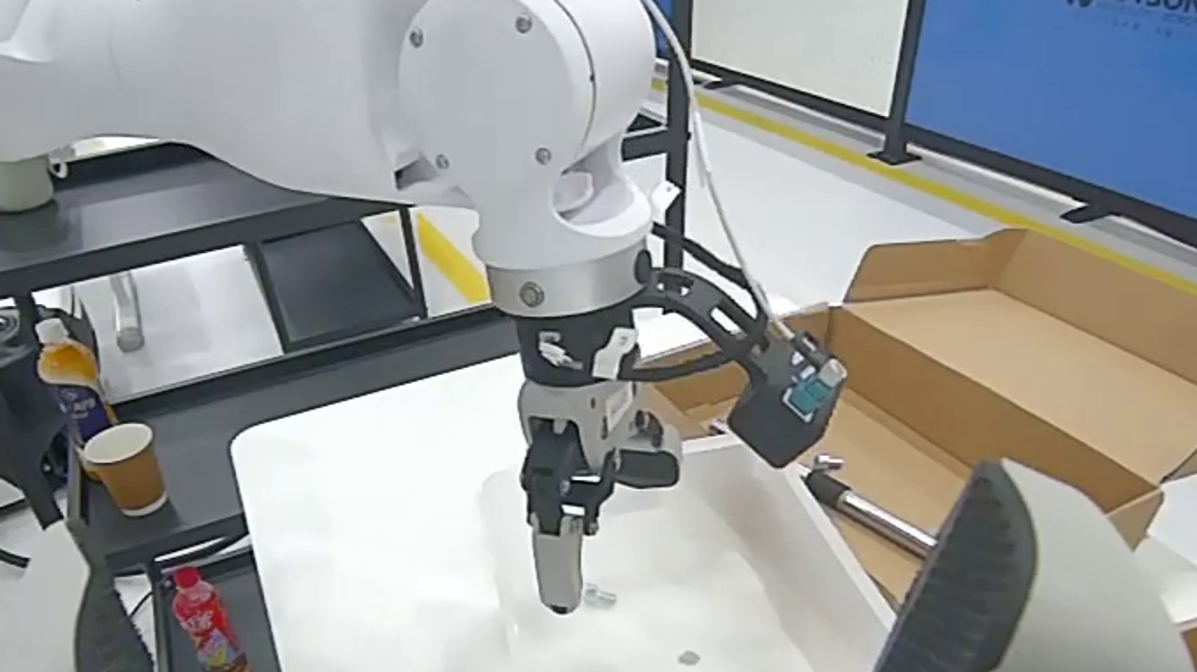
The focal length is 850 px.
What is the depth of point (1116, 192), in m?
2.27
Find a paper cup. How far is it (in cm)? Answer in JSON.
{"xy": [124, 456], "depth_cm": 107.7}
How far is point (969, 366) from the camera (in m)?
0.69
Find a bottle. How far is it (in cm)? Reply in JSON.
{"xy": [201, 611], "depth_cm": 117.3}
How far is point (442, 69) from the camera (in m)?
0.33
